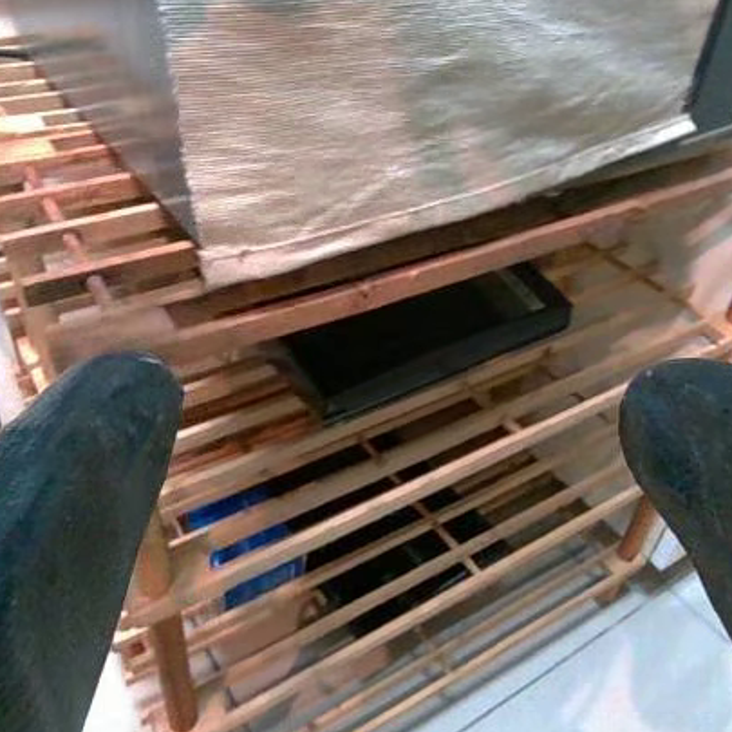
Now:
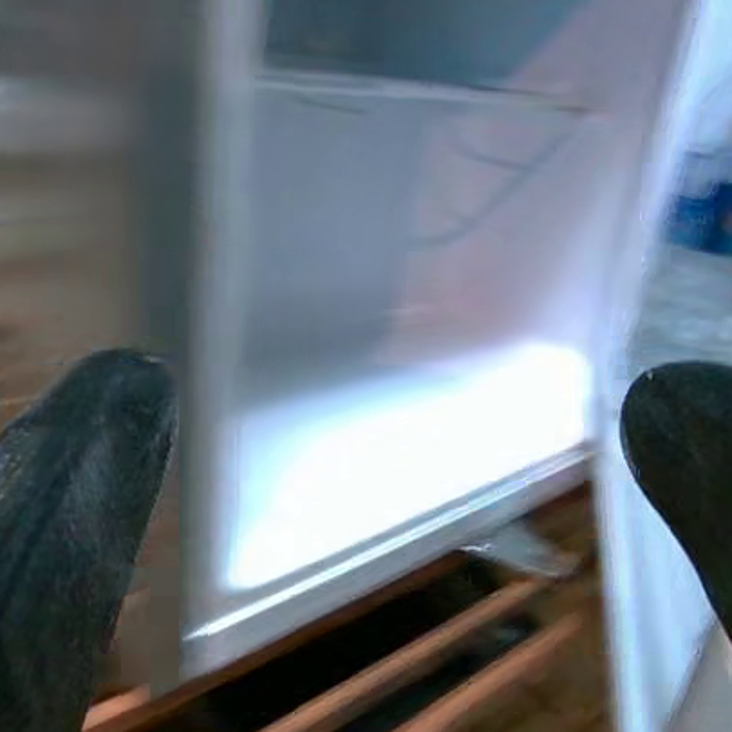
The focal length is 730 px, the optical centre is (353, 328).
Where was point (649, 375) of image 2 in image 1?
on the gripper
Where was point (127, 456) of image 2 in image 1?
on the gripper
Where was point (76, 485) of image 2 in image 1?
on the gripper
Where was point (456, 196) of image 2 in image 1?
out of view
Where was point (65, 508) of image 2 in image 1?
on the gripper
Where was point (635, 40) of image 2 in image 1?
out of view
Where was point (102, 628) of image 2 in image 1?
on the gripper
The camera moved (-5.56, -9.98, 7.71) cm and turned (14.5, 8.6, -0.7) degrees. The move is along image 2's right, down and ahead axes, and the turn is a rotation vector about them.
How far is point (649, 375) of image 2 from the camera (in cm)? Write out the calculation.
Match in image 1: it moves with the camera, so can't triangulate
Depth by eye ≈ 9.7 cm
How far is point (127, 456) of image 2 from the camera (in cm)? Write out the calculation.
Match in image 1: it moves with the camera, so can't triangulate
Depth by eye ≈ 8.2 cm
